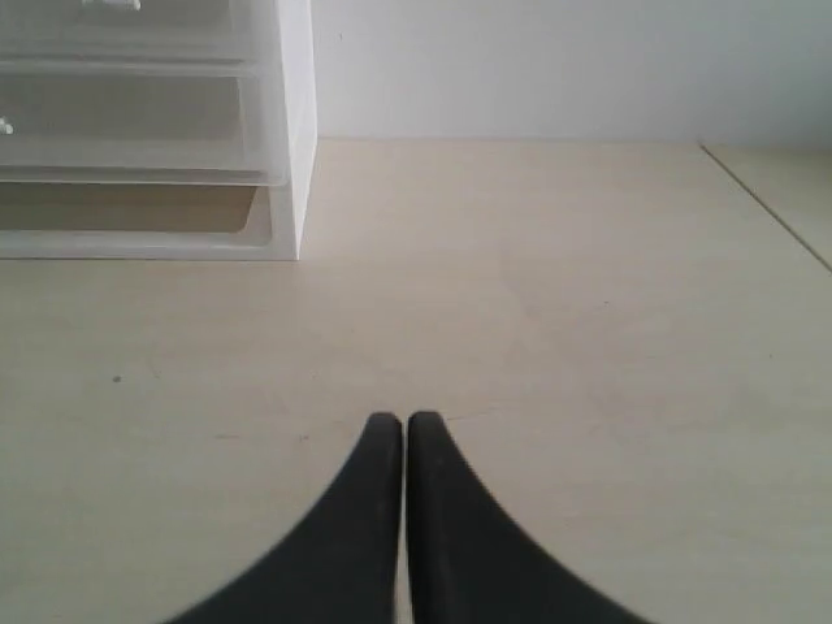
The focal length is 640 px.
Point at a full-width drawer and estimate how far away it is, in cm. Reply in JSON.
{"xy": [105, 122], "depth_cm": 41.2}
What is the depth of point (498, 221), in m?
0.530
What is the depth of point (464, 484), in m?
0.089
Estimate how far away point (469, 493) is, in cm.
8.7
